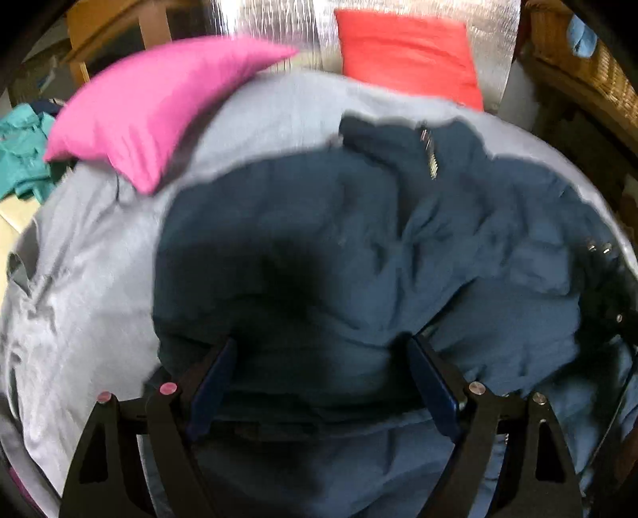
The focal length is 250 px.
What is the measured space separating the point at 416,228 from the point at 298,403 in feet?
0.35

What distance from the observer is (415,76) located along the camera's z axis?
0.41 metres

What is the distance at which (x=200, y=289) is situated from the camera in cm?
11.8

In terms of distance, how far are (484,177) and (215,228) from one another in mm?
244

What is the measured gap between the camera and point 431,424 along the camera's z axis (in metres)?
0.10

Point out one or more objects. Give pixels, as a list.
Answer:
- grey-sheeted bed [91, 255]

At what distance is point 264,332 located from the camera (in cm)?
10.8

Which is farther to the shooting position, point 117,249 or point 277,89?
point 277,89

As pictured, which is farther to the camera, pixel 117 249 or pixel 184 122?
pixel 184 122

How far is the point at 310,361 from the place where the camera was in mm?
103

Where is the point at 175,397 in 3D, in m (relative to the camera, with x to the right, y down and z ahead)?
(-0.048, 0.041, 0.064)

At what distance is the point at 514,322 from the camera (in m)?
0.09

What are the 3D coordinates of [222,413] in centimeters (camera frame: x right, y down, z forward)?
(-4.7, 6.8, 9.9)

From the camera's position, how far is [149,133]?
0.627ft

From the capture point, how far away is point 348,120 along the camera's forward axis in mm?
226

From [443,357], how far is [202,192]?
19.3 cm

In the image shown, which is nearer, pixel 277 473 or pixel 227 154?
pixel 277 473

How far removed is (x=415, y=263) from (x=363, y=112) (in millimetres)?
337
